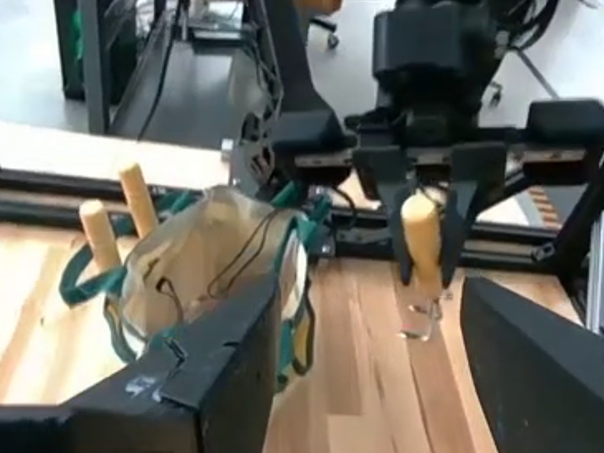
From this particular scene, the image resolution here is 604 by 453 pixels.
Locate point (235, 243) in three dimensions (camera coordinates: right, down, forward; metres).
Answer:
(-0.045, 0.012, 0.371)

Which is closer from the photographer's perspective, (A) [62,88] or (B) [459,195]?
(B) [459,195]

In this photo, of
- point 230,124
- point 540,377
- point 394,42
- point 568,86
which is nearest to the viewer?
point 540,377

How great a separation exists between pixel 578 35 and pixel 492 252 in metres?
4.22

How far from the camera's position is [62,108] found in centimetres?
232.2

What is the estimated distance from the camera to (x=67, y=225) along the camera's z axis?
595mm

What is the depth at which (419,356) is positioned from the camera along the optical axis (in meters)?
0.55

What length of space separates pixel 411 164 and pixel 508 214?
19.51 inches

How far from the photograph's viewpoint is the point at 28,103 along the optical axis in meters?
2.31

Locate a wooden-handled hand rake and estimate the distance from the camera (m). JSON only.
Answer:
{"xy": [421, 247], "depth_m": 0.271}

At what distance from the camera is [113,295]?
367 millimetres

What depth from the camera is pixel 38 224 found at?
591mm

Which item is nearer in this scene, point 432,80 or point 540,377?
point 540,377

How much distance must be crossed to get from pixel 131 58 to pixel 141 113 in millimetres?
234

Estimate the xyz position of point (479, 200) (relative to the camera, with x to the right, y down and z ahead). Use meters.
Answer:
(0.101, -0.015, 0.301)

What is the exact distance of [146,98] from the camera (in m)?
2.35

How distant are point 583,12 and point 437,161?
17.271 feet

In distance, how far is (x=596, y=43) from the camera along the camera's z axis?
4.02 metres
